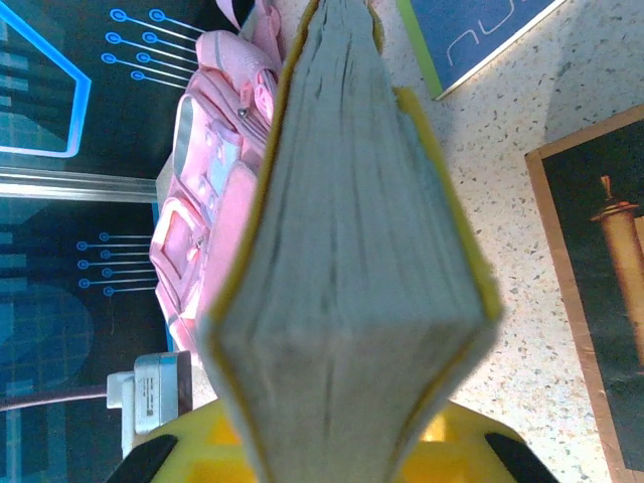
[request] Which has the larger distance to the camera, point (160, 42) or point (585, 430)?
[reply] point (160, 42)
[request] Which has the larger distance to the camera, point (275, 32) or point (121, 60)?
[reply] point (121, 60)
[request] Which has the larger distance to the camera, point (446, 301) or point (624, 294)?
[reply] point (624, 294)
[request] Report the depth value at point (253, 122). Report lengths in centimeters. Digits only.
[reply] 33.8
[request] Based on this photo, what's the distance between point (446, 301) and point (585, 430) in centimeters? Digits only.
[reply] 19.6
